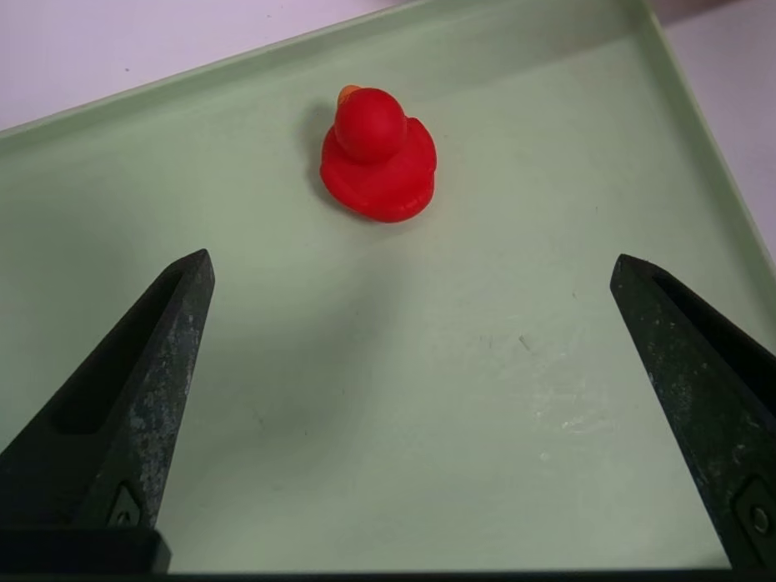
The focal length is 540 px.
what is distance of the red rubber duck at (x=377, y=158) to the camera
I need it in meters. 0.20 meters
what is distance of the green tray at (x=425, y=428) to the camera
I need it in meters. 0.22 meters
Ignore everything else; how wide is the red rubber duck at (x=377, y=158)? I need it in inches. 2 inches
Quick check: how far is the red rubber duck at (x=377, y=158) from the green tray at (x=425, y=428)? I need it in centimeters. 11 centimeters
